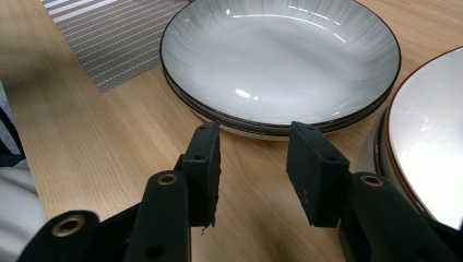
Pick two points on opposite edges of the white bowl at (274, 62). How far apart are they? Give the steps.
Physical size: about 16.0 cm
Edge pixels: (164, 67), (399, 67)
Apparent size = 399 - 164 = 235 px
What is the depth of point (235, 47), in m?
0.220
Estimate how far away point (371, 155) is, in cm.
9.7
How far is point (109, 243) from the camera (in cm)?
6.2
